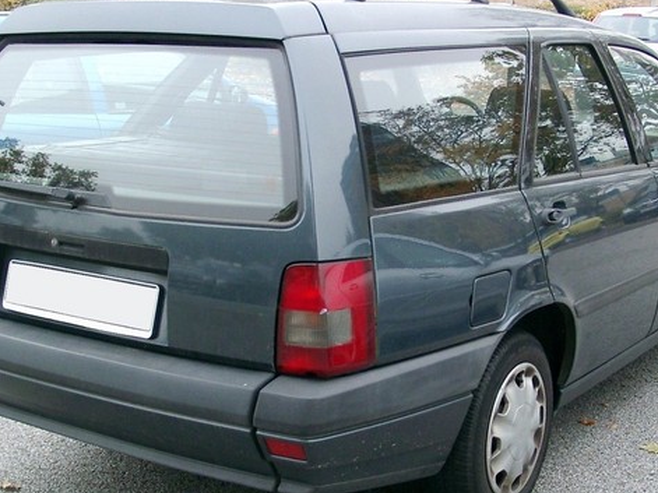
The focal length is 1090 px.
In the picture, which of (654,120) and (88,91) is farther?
(654,120)

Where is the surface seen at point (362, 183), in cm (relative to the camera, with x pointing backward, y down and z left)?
(-304, -17, -9)

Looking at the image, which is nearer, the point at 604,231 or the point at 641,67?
the point at 604,231

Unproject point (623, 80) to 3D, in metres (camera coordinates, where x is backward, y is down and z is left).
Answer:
(-4.50, -0.68, -1.21)

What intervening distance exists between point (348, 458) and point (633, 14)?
53.6ft

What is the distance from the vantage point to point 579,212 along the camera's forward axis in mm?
3885

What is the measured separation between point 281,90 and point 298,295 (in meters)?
0.57

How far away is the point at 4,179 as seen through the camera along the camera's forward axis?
11.5 ft

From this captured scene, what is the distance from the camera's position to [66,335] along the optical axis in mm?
3324

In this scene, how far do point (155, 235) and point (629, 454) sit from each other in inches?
87.9

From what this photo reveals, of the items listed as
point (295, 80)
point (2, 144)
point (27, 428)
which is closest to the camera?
point (295, 80)

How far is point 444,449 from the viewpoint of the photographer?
3303 mm

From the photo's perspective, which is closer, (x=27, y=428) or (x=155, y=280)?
(x=155, y=280)

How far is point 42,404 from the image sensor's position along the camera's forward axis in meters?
3.37

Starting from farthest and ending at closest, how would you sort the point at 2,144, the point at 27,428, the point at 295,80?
the point at 27,428, the point at 2,144, the point at 295,80

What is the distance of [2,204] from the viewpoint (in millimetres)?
3465

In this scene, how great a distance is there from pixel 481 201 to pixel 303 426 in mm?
993

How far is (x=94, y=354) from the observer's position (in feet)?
10.5

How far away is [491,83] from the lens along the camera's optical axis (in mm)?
3669

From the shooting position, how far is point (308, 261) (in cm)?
292

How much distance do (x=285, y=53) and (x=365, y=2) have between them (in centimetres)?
48

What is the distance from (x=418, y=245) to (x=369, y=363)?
38 centimetres

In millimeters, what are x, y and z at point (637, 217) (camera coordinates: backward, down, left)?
(-4280, -115, -1208)
